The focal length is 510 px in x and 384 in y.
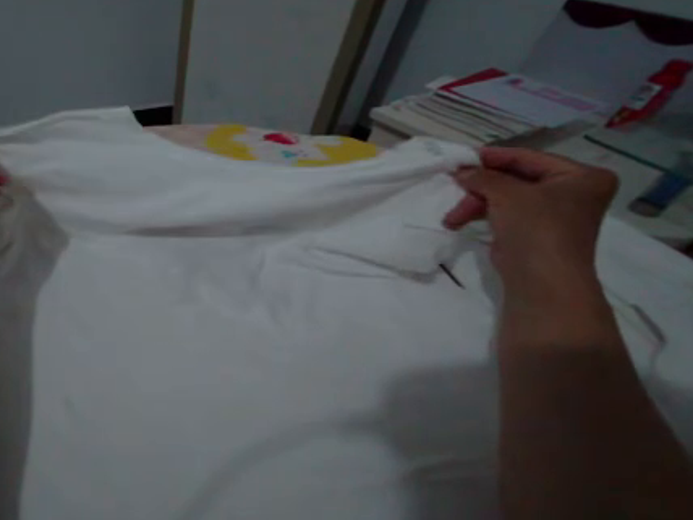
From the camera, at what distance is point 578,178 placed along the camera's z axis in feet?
1.126

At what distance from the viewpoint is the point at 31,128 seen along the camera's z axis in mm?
334

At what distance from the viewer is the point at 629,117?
115.7 centimetres

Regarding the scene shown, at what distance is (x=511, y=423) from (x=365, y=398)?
8.5cm

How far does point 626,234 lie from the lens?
0.524 m

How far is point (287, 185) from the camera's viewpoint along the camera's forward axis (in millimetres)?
390

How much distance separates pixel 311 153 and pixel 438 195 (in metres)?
0.289

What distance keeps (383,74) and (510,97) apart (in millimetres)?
611

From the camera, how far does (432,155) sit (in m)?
0.379

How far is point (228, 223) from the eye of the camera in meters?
0.412

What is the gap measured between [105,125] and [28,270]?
167 millimetres

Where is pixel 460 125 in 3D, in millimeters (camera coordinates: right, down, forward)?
(194, -318, 971)

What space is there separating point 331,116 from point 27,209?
41.06 inches

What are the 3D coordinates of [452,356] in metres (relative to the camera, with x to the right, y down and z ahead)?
(0.069, 0.087, 0.407)

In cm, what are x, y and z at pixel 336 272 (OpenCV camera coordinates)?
(-1.0, 1.4, 45.4)

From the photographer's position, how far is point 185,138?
2.105 ft

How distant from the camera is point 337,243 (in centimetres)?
45.7
